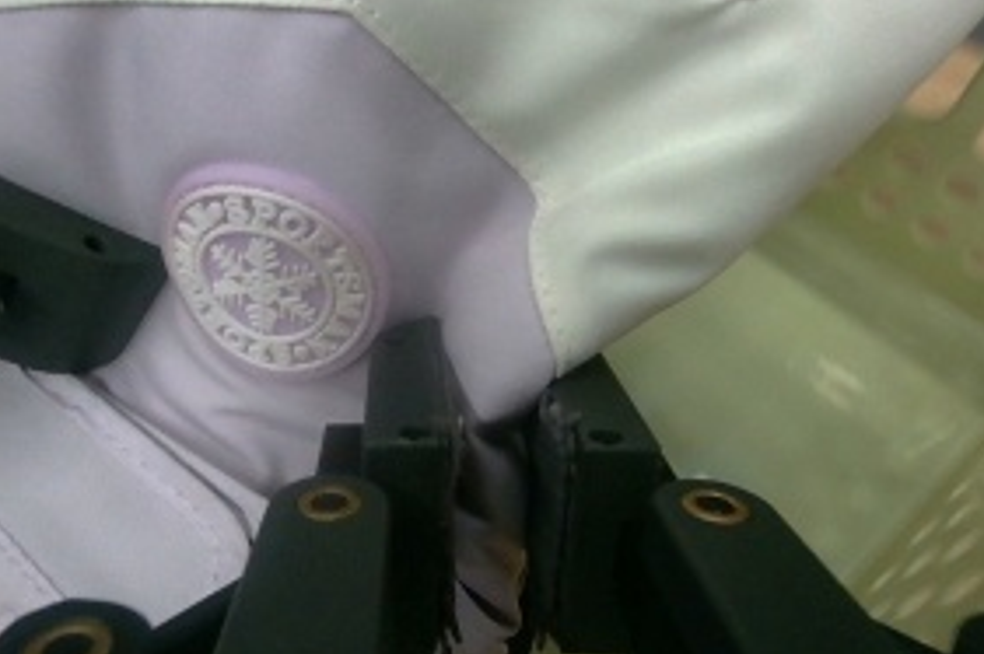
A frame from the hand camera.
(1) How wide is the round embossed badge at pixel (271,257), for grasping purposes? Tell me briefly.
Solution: Just about 2.6cm.
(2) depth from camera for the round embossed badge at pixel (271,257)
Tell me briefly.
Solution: Estimated at 8.2cm.
